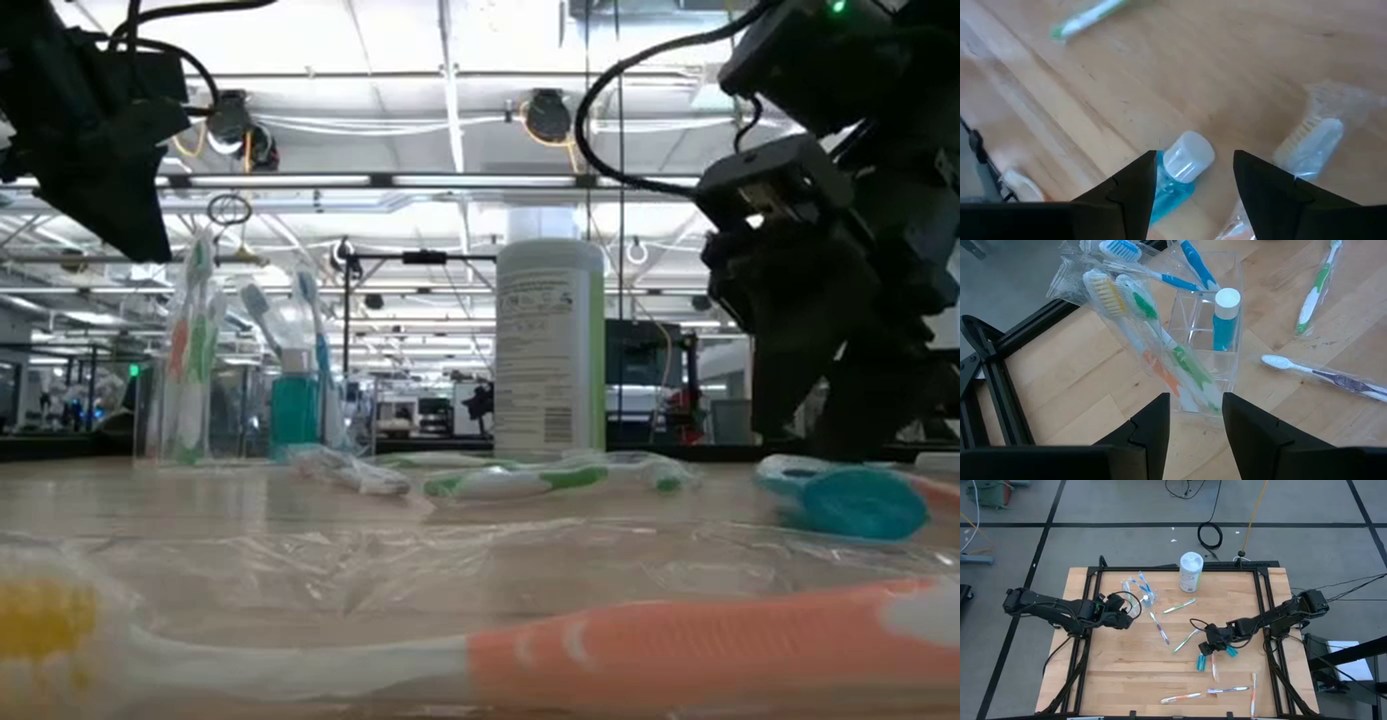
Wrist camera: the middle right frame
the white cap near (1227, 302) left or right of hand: Right.
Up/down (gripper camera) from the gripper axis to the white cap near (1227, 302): Up.
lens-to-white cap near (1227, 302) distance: 194 millimetres.
